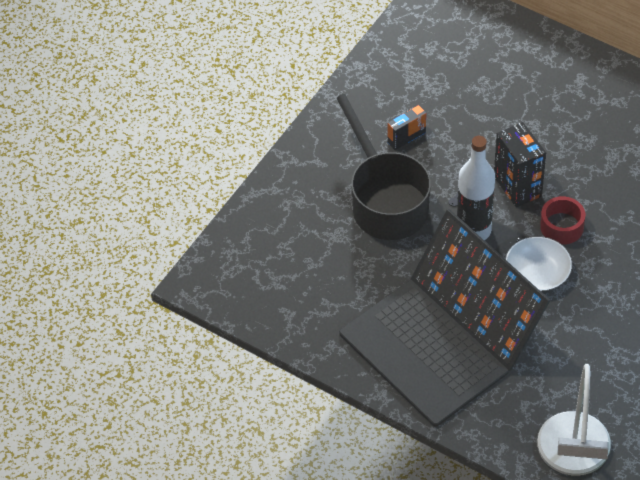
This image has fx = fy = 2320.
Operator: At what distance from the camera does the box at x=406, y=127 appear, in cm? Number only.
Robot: 512
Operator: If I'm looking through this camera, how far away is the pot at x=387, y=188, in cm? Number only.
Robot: 509
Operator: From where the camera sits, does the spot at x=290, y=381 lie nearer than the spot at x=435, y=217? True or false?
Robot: False.
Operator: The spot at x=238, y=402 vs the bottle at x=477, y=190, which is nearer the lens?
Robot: bottle at x=477, y=190
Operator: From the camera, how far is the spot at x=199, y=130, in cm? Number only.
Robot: 637
